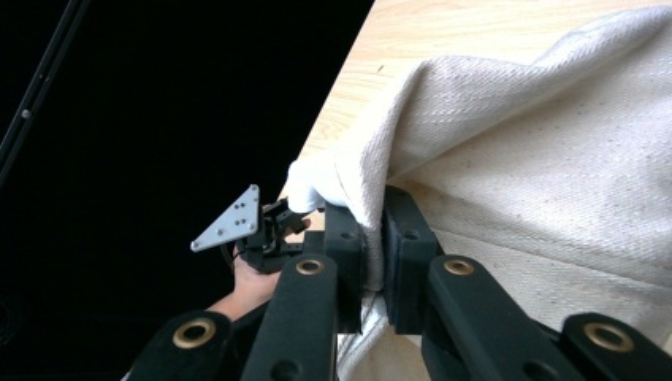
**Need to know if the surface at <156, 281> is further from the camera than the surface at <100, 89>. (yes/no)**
Yes.

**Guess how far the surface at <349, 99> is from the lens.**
~0.622 m.

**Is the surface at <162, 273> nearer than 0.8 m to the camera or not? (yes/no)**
No.

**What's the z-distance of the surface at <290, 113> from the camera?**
~1.343 m.

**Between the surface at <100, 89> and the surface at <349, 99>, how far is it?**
~0.792 m.

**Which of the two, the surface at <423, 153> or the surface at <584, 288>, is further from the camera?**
The surface at <584, 288>.

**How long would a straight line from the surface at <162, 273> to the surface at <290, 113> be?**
~0.752 m.

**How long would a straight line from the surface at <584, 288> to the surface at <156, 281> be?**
~1.333 m.

